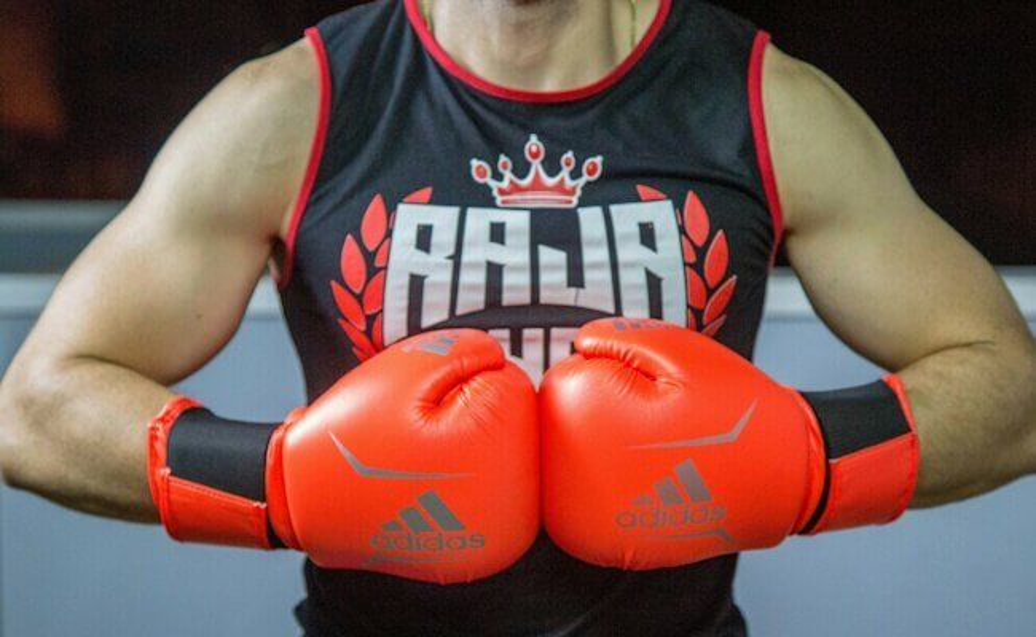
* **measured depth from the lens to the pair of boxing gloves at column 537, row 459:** 1728 mm
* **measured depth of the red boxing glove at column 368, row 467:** 1683 mm
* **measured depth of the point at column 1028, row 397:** 1907 mm
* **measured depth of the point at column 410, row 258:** 1884 mm
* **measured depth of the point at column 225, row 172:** 1872 mm
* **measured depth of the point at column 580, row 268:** 1892 mm
